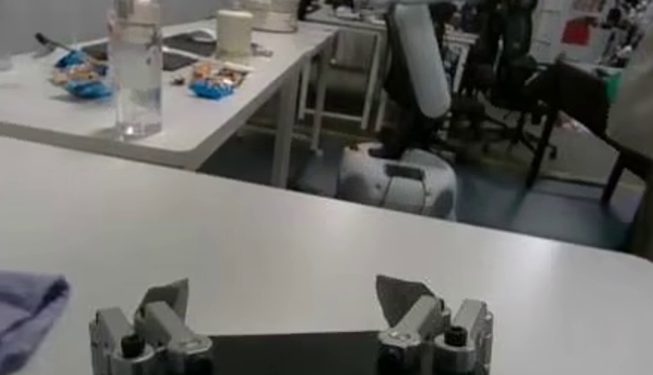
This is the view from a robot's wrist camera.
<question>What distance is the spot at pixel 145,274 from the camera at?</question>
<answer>About 41 cm from the camera.</answer>
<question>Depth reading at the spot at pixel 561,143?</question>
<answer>Approximately 398 cm.</answer>
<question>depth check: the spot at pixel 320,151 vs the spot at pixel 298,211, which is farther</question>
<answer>The spot at pixel 320,151 lies farther out.</answer>
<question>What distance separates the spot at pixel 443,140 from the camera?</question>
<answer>Close to 377 cm.</answer>
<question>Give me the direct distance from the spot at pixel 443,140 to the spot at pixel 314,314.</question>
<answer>About 352 cm.</answer>
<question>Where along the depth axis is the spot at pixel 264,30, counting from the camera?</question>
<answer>About 215 cm from the camera.</answer>
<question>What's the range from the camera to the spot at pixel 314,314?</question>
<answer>I'd say 39 cm.</answer>
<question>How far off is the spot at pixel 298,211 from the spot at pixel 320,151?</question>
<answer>Straight line: 271 cm.</answer>
